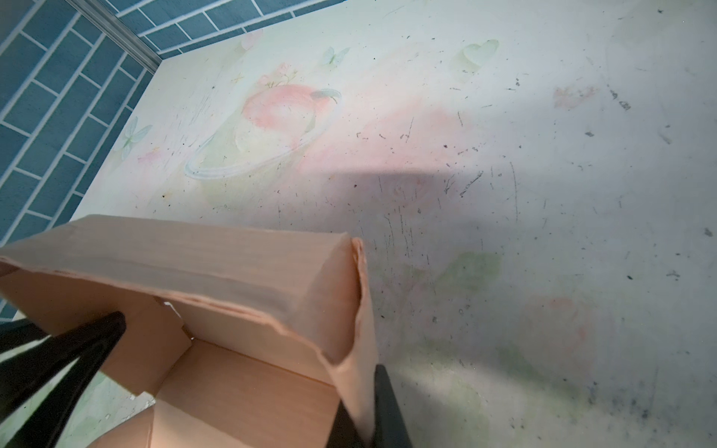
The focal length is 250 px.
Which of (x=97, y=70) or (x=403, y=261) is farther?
(x=97, y=70)

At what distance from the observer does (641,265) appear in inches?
6.31

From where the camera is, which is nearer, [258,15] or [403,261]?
[403,261]

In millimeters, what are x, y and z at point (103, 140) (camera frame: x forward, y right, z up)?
(576, -596, 201)

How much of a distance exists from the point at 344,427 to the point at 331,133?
29.2 cm

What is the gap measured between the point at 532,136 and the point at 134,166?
63.4cm

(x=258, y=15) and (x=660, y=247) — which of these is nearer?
(x=660, y=247)

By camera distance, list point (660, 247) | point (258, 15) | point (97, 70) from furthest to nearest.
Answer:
point (97, 70) → point (258, 15) → point (660, 247)

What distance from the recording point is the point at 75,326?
0.409ft

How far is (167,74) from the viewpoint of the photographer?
0.571 meters

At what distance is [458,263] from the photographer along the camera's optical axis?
20.1cm

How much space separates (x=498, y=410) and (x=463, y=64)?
296 millimetres

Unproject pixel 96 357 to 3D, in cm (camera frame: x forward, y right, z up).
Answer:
(12.8, -13.6, -5.8)

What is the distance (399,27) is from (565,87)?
0.214m

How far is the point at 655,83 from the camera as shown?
19.4cm

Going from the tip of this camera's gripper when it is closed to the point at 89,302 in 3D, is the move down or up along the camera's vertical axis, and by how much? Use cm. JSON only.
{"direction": "up", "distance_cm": 1.9}

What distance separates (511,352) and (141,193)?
0.563 meters

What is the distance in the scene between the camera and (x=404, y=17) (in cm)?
33.2

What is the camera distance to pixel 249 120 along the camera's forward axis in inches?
15.11

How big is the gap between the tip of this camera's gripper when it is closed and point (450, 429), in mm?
117

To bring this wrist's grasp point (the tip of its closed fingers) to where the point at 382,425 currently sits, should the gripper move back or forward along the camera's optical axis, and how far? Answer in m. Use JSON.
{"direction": "back", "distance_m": 0.028}

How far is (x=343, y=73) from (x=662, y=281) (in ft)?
1.184

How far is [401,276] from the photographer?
0.215m

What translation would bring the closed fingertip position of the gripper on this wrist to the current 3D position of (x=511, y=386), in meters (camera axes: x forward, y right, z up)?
(0.069, 0.096, -0.042)

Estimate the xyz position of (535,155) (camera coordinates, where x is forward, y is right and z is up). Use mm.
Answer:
(208, 140, 61)

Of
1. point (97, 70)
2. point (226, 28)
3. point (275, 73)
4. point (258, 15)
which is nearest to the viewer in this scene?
point (275, 73)

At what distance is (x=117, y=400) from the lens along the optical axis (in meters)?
0.288
